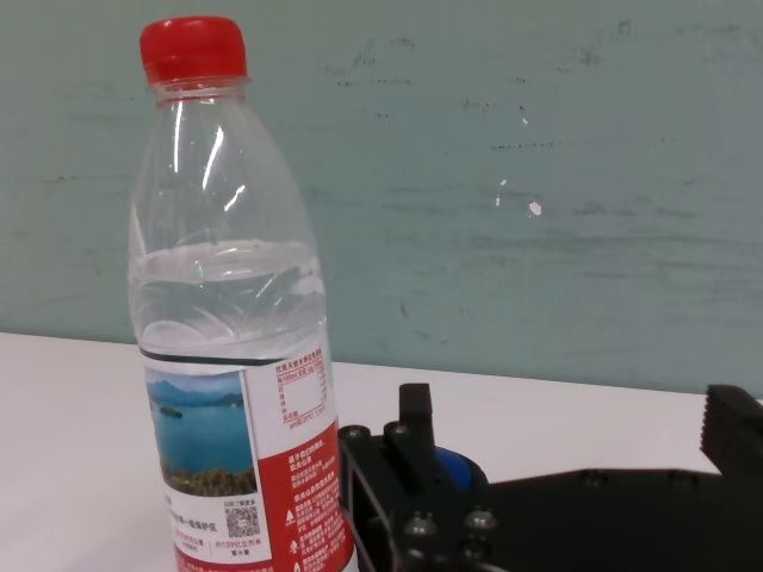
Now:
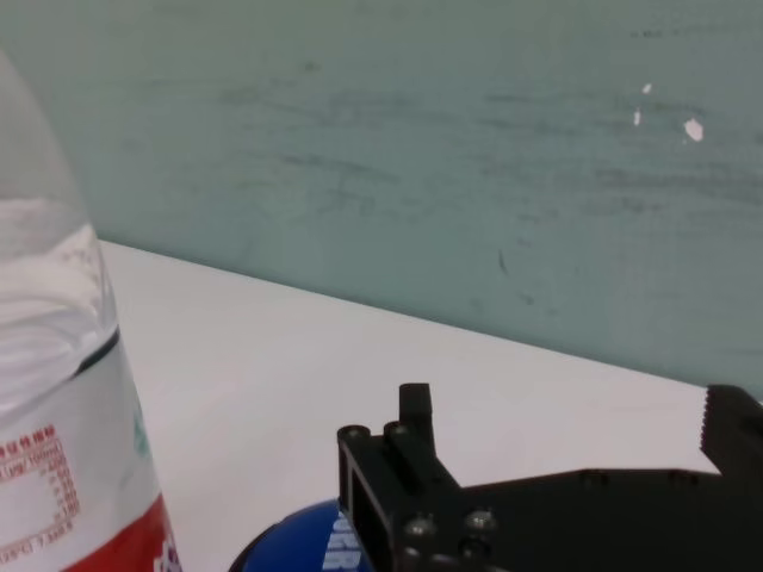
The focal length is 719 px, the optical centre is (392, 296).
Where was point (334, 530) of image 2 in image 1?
hidden
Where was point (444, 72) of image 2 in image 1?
[354, 171]
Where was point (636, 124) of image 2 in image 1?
[497, 205]
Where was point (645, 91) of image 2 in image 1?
[502, 184]
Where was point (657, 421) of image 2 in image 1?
[532, 402]
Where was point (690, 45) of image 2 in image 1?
[530, 156]
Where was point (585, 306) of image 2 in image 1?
[469, 335]
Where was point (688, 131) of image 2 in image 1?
[532, 209]
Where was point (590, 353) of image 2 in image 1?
[473, 369]
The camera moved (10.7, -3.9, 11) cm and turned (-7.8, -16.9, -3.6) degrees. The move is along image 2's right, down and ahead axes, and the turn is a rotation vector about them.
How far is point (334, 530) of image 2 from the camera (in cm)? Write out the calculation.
Same point in image 1: hidden, so can't triangulate
Depth ≈ 21.3 cm
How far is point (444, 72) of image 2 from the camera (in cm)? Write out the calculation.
Same point in image 1: (354, 171)
Lens distortion: small
With the camera's turn undone = (354, 171) rotated by (7.8, 16.9, 3.6) degrees = (584, 65)
Shift in x = 584 − 444 = 140 px
Pixels from centre = 584 − 392 = 192 px
Depth = (focal length × move right − pixels from centre × move ahead) ÷ shift = (719 × 10.7 − 192 × 11) ÷ 140 = (7693.3 − 2112) ÷ 140 = 5581.3 ÷ 140 = 39.9 cm
